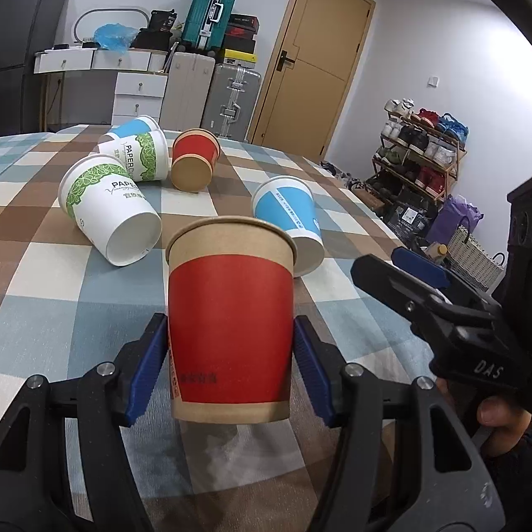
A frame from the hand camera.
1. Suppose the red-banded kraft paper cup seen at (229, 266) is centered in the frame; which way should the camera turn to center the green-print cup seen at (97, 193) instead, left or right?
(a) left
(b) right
(a) left
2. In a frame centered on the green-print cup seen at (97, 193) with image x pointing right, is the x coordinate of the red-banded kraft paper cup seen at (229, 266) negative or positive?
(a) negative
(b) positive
(b) positive
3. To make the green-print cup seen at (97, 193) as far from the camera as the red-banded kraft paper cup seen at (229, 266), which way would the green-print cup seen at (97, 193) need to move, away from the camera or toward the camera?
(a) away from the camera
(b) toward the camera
(b) toward the camera
